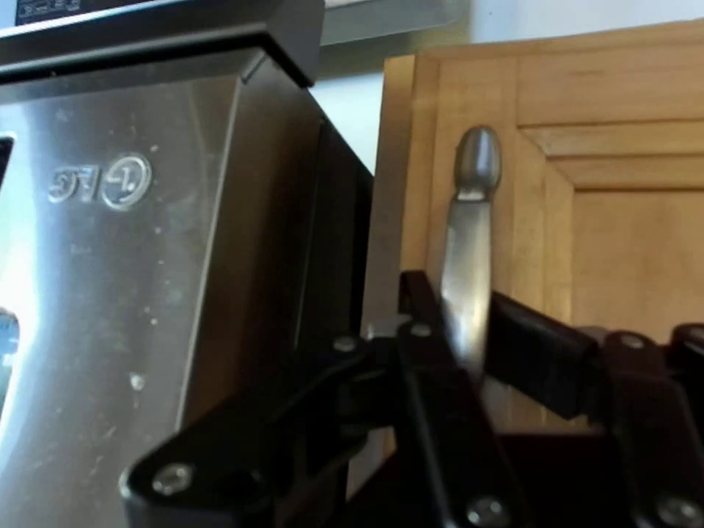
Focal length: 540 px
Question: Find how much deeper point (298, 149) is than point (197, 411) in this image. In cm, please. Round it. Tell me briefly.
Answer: Measured from the camera, point (298, 149) sits behind point (197, 411) by 5 centimeters.

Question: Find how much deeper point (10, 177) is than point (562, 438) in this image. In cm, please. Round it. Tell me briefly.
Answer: Measured from the camera, point (10, 177) sits behind point (562, 438) by 9 centimeters.

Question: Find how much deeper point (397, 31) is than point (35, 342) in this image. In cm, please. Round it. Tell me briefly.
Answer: Measured from the camera, point (397, 31) sits behind point (35, 342) by 37 centimeters.

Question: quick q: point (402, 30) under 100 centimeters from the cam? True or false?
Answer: True

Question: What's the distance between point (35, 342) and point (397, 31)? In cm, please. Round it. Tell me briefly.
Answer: From point (35, 342) to point (397, 31) it is 47 centimeters.

